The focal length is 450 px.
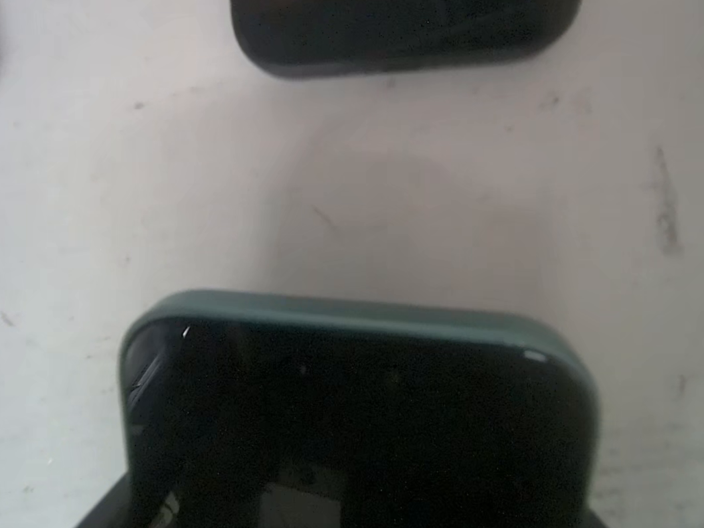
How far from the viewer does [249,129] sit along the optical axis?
0.100 m

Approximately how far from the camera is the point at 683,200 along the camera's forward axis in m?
0.095

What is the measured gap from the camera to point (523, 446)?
6.4 cm

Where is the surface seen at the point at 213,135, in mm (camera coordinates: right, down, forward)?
(-32, -28, 100)

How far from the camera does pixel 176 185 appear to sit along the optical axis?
0.336 feet

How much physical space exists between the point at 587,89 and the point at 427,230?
44mm

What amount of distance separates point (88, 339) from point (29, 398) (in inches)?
0.83

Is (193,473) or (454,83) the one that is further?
(454,83)

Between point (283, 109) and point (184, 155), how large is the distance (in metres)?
0.025

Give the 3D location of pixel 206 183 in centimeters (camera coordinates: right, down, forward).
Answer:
(-3.4, -1.8, 10.2)

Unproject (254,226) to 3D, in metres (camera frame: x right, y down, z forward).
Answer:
(-0.023, -0.008, 0.102)

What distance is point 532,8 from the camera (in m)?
0.086

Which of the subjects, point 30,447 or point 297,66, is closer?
point 297,66

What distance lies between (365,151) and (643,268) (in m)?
0.064

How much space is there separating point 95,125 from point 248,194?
0.040 metres

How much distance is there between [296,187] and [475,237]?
4.1 cm

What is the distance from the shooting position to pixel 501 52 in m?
0.088

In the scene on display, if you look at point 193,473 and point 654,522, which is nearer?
point 193,473

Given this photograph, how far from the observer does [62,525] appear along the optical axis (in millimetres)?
115

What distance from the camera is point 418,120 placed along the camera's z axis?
9.7 cm

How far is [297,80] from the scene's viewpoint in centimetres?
9.7
